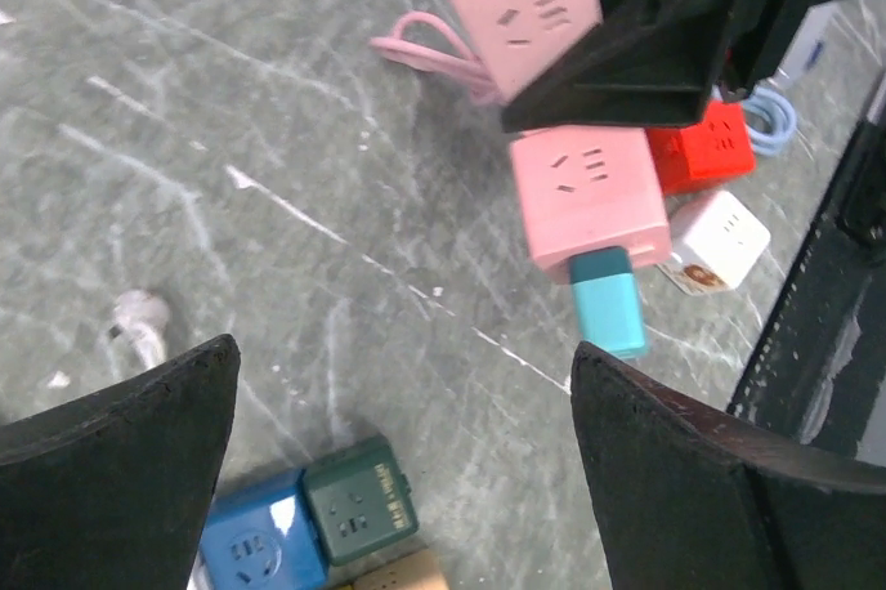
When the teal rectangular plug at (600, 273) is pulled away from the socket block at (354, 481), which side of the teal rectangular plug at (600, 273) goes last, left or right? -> left
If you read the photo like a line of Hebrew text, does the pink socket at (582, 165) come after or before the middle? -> before
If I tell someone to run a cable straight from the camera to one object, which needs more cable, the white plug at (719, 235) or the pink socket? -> the white plug
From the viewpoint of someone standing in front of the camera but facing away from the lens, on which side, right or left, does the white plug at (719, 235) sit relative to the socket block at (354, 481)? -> right
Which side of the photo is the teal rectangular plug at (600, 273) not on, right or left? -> left
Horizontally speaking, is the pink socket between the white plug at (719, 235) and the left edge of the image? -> yes
